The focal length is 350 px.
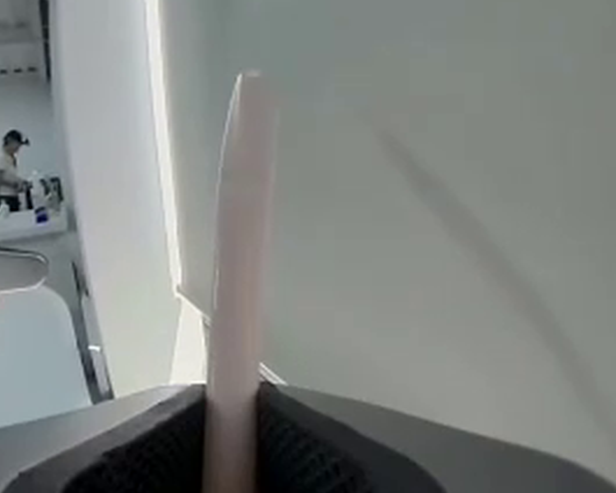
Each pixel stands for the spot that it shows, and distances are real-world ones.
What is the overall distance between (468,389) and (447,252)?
0.087 metres

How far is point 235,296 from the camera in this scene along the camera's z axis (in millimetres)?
104

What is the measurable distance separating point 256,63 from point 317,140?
0.377ft

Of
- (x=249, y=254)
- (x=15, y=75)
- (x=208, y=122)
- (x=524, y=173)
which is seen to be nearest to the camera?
(x=249, y=254)

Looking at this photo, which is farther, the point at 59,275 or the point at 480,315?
the point at 59,275

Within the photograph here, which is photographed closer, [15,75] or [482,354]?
[482,354]

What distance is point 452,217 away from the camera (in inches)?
7.99

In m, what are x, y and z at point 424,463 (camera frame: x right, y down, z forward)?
(0.026, 0.046, 0.070)

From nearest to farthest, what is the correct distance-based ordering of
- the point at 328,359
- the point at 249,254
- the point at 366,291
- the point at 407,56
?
the point at 249,254 → the point at 407,56 → the point at 366,291 → the point at 328,359

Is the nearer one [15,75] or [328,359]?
[328,359]

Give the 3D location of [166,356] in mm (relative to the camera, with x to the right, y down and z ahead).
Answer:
(-286, 237, 682)

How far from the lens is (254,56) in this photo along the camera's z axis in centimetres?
31.2

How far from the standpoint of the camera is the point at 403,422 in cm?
8.6

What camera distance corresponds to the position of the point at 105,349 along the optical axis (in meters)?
0.601

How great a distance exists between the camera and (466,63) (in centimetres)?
17.1

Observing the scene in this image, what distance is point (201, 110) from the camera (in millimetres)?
433

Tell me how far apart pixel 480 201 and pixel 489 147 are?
0.094 feet

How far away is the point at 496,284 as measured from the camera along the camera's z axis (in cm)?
19.0

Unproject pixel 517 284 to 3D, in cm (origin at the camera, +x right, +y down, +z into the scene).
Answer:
(11.0, 2.1, 18.1)

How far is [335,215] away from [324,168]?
38 millimetres

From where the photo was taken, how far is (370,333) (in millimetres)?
277

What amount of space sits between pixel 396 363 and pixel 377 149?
154 millimetres

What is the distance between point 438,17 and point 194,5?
0.363m
